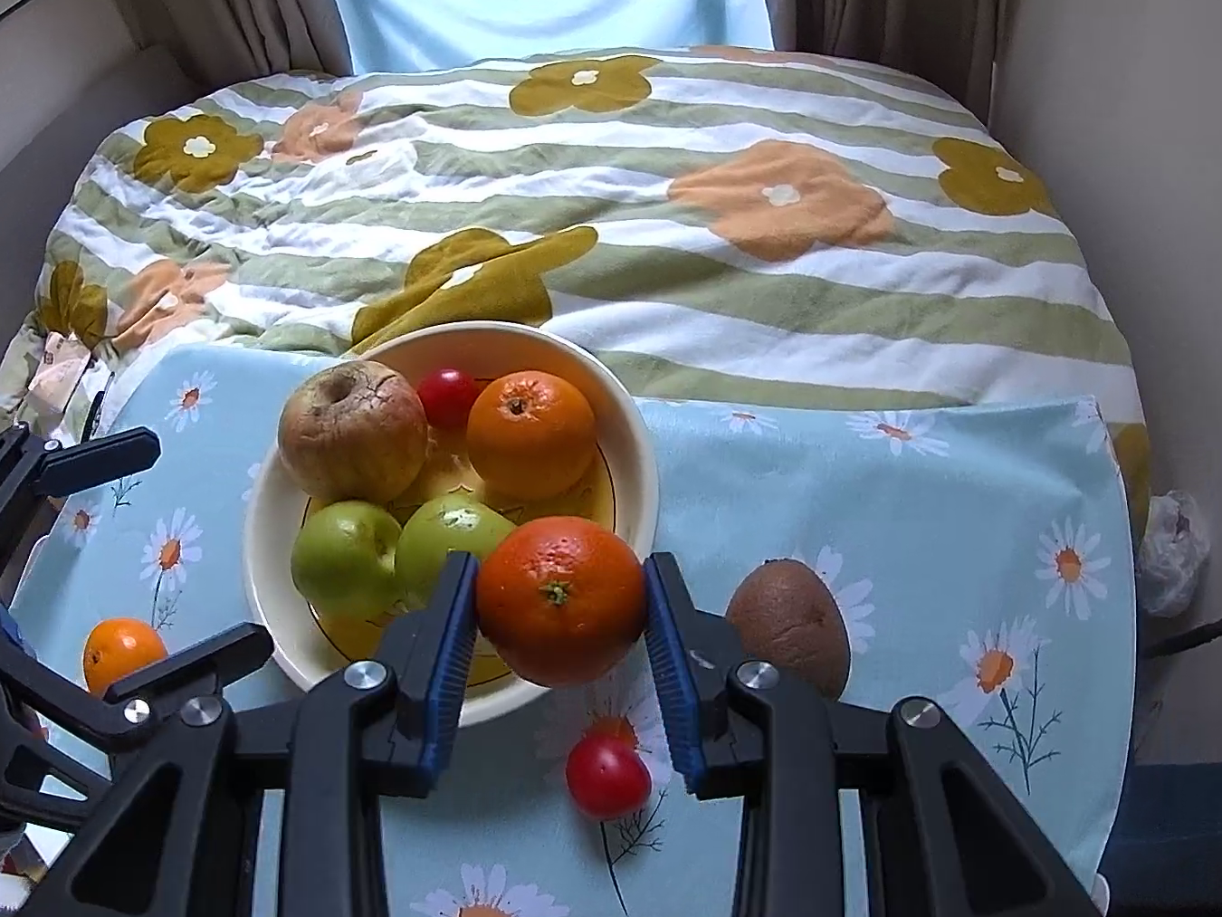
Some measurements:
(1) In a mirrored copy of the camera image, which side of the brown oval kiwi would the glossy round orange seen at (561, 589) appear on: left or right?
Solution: right
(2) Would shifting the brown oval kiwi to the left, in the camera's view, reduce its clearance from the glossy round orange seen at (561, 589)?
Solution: yes
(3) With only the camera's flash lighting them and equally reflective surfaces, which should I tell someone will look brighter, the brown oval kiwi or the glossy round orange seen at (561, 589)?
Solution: the glossy round orange
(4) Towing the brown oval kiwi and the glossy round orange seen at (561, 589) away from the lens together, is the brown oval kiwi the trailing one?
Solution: no
